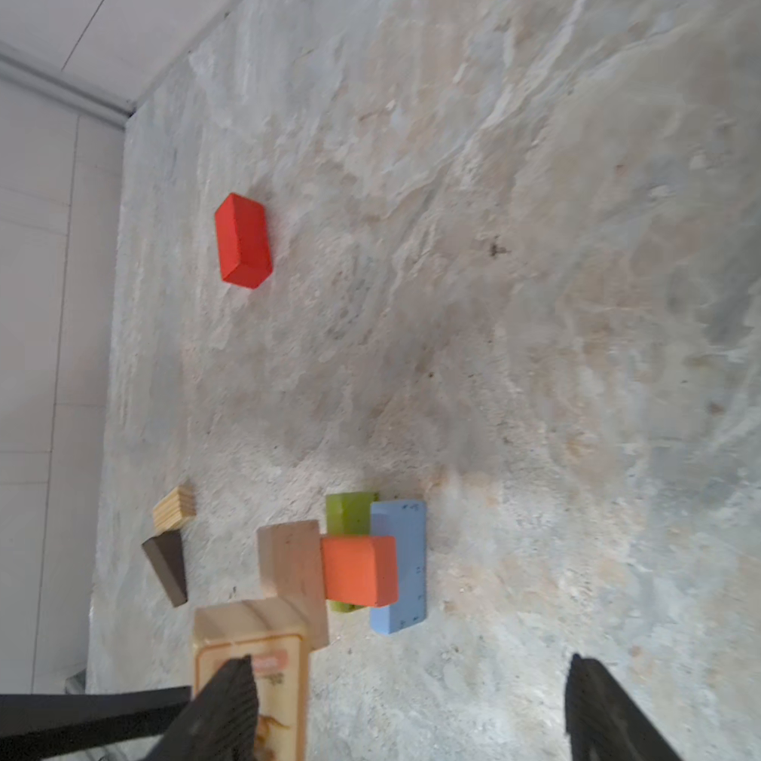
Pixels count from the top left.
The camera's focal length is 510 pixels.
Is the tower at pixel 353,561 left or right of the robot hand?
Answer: left
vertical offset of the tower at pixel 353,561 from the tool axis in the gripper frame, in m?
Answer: down 0.092 m
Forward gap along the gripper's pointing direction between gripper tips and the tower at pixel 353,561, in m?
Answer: 0.128 m
